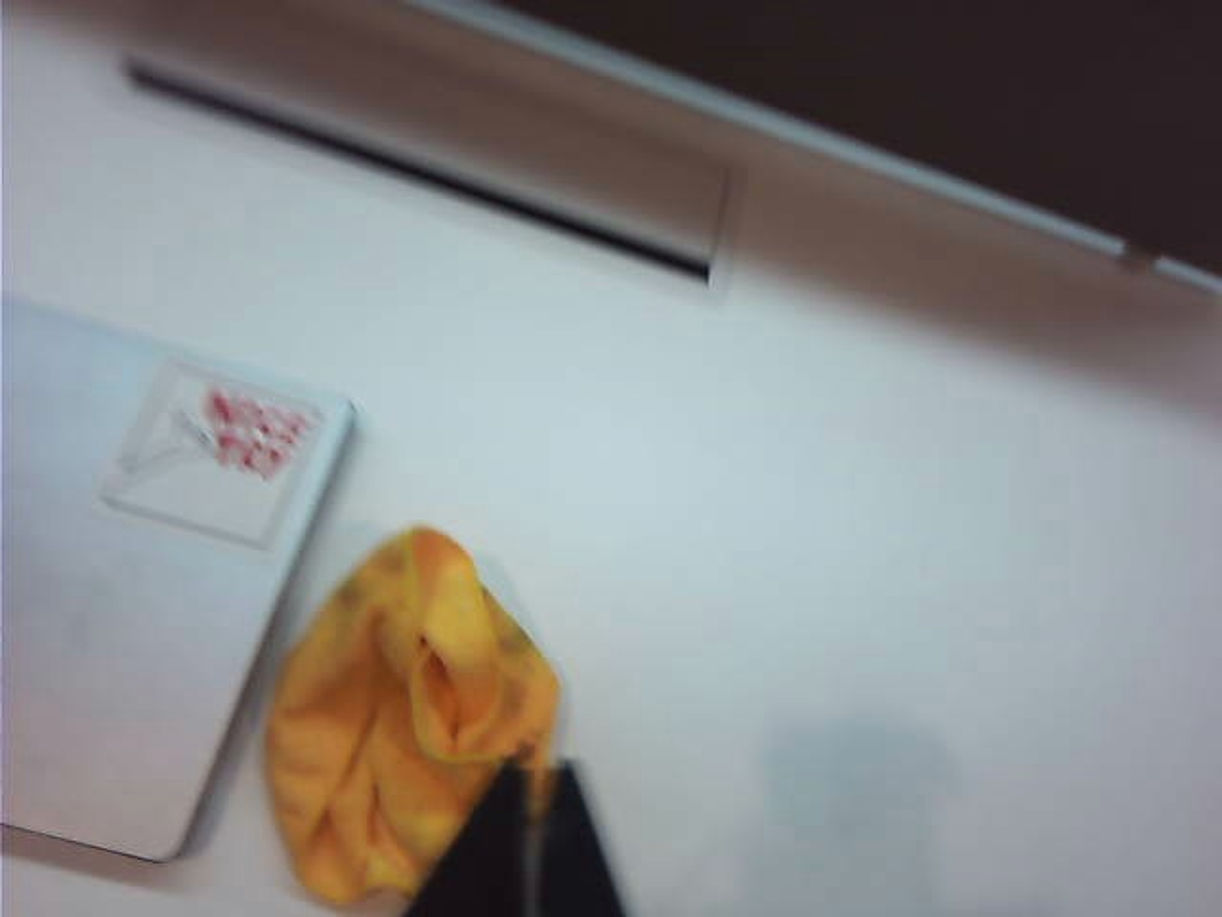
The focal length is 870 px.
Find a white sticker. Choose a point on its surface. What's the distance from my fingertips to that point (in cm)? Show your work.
Where the fingertips would meet: pixel (540, 794), depth: about 9.6 cm
White sticker: pixel (210, 457), depth: about 42.4 cm
Ahead = object depth - fingertip depth = 42.4 - 9.6 = 32.8 cm
Right of the fingertips: about -19.1 cm
Down from the fingertips: about -3.6 cm
Total distance = sqrt(ahead^2 + right^2 + down^2) = sqrt(32.8^2 + (-19.1)^2 + (-3.6)^2) = 38.1 cm
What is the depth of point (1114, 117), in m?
0.522
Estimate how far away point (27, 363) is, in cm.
41.9
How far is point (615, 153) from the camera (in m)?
0.571
